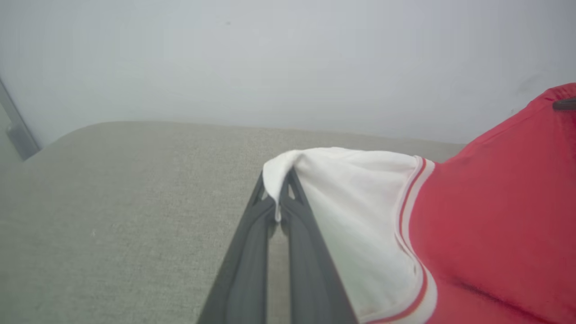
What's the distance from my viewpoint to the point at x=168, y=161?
0.315 metres.
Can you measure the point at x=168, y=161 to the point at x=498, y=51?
0.804 metres.
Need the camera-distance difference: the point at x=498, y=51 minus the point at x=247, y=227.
0.472 metres.
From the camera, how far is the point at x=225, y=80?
0.564 metres.
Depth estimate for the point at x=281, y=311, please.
0.171 metres.
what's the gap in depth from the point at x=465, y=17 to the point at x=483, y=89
0.103 metres.
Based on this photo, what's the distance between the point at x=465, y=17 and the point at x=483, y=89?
0.219 metres.
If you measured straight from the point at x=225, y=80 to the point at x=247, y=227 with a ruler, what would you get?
0.558 metres.
